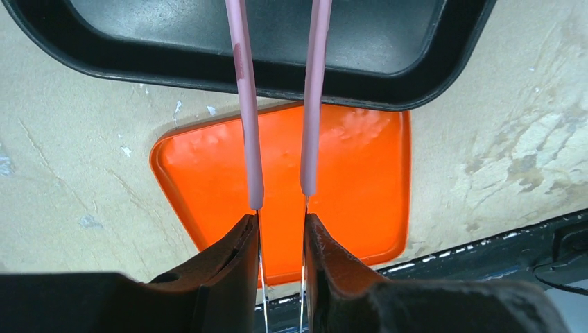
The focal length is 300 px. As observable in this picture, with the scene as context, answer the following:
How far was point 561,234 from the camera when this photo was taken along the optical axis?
1.003 ft

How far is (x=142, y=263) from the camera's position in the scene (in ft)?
0.934

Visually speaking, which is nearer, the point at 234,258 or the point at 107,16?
the point at 234,258

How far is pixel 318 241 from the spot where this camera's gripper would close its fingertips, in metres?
0.047

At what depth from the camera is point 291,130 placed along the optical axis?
0.693 feet

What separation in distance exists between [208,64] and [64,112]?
10.5cm

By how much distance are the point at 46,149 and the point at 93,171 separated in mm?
32

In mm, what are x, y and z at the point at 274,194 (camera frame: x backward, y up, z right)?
(-246, -21, -20)

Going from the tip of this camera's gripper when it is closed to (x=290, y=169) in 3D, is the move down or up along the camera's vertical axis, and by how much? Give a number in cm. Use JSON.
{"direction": "up", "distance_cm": 2.5}

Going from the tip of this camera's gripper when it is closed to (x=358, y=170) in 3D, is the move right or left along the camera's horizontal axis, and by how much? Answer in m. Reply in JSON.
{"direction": "right", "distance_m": 0.056}

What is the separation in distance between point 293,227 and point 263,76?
0.142 metres

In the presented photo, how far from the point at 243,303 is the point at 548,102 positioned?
0.856 feet

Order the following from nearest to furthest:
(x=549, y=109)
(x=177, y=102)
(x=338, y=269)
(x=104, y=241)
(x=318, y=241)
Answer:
(x=338, y=269), (x=318, y=241), (x=177, y=102), (x=549, y=109), (x=104, y=241)

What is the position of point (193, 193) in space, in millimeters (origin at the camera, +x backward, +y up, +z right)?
(-238, -19, -84)

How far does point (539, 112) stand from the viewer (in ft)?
0.747

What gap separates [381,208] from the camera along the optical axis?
0.876ft

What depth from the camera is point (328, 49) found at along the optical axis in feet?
0.611

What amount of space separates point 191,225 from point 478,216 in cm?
27.1

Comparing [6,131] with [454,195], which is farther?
[454,195]

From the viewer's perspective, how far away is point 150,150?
216 mm

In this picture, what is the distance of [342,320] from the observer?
4.7 cm

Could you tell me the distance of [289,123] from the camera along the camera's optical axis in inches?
8.19

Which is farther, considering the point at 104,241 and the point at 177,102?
the point at 104,241

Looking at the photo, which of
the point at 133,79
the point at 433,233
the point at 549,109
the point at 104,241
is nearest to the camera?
the point at 133,79

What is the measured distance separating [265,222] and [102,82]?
159mm

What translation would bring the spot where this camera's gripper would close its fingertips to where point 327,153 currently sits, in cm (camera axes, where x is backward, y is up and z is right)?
(-7.8, 3.7, 3.0)

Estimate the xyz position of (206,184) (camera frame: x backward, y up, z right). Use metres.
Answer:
(-0.234, -0.012, -0.072)
